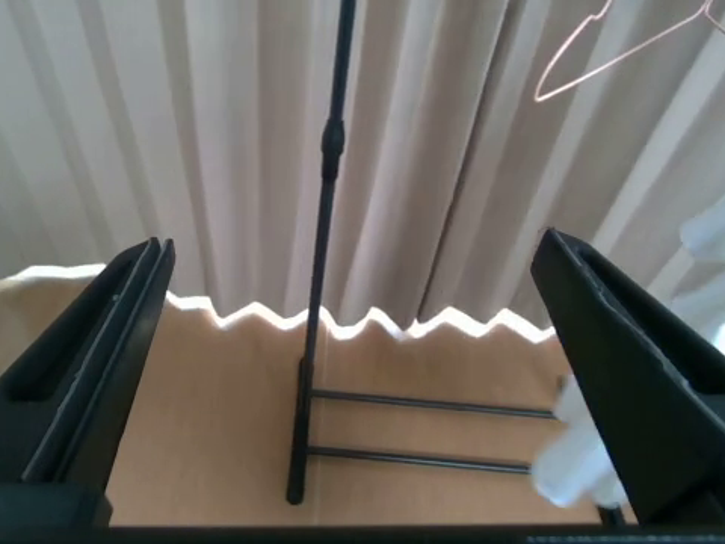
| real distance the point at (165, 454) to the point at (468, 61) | 1.2 m. |
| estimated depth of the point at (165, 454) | 1.2 m. |
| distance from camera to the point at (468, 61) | 1.0 m. |
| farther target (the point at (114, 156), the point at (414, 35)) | The point at (114, 156). |
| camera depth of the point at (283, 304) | 1.5 m. |
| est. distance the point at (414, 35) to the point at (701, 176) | 0.8 m. |
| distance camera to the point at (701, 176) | 1.2 m. |
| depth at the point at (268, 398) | 1.3 m. |
